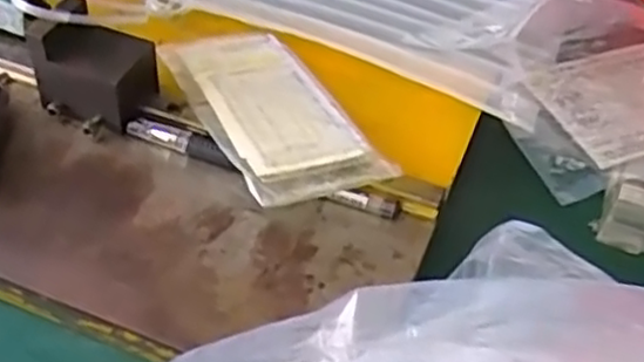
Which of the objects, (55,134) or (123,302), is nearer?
(123,302)

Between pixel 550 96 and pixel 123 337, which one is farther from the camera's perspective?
pixel 550 96

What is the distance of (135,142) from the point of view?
42.2 centimetres

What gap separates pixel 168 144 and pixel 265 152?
2.39 inches

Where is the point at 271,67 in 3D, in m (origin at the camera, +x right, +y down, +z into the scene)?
(-0.029, -0.065, 0.453)

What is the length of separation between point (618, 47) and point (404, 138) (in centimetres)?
15.9

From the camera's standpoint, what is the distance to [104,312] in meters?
0.345

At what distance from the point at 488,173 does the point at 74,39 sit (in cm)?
24.2

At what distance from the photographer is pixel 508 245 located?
0.371 metres

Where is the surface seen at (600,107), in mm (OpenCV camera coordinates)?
(155, -41, 448)

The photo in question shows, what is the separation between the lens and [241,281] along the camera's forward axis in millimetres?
359

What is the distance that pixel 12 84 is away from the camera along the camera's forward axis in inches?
17.25

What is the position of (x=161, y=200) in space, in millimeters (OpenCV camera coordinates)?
(-80, 10, 390)

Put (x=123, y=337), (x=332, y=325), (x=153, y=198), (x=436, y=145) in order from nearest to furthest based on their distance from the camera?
(x=332, y=325) → (x=123, y=337) → (x=153, y=198) → (x=436, y=145)

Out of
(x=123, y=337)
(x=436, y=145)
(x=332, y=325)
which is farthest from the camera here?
(x=436, y=145)

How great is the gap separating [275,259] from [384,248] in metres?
0.053

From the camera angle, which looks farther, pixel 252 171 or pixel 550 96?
pixel 550 96

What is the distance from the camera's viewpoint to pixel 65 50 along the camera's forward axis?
0.402 m

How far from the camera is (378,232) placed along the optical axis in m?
0.388

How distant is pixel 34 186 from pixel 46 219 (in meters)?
0.024

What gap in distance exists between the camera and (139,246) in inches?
14.57

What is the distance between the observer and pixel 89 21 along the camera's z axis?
425 mm

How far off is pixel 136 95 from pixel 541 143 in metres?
0.218
